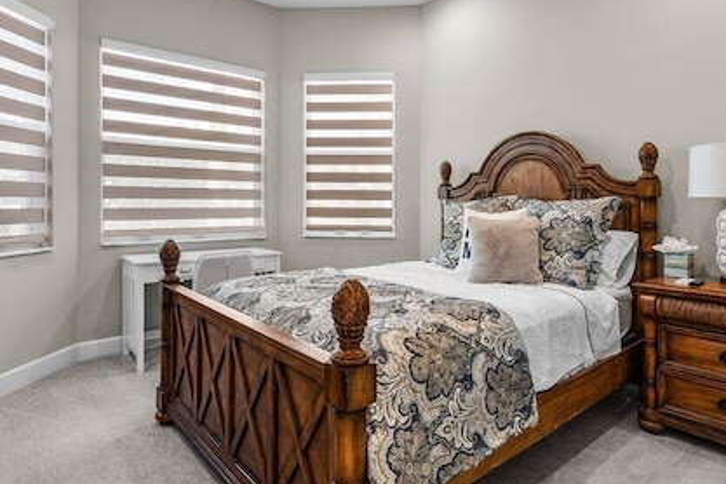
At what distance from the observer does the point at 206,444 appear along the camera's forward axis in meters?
2.44

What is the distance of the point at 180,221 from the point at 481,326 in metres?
3.15

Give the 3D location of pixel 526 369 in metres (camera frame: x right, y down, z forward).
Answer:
(0.68, 0.52, 2.09)

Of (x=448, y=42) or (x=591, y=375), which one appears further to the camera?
(x=448, y=42)

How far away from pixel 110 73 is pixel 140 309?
1.83 metres

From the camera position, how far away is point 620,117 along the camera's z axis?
309 cm

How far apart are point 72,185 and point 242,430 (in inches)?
101

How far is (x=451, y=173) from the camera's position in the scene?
14.1 ft

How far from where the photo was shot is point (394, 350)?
1.68m

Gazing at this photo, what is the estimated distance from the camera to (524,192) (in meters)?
3.62

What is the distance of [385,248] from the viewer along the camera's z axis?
15.5 ft

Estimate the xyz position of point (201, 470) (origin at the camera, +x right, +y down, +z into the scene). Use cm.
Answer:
(-72, 102, 242)

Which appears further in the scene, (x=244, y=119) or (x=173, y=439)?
(x=244, y=119)

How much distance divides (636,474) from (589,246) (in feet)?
3.73

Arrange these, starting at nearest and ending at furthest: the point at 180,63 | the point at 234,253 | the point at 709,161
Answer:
the point at 709,161 → the point at 234,253 → the point at 180,63

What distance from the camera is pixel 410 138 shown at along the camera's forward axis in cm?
462

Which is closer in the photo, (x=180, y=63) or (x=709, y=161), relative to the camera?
(x=709, y=161)

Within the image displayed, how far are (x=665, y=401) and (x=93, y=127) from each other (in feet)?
13.7

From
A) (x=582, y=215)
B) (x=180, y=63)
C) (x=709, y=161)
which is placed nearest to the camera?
(x=709, y=161)

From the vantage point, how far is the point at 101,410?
3.07 m

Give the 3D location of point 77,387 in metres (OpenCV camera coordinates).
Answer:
(-1.81, 0.91, 3.41)

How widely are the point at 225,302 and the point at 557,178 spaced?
2335 mm

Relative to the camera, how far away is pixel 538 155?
352 centimetres
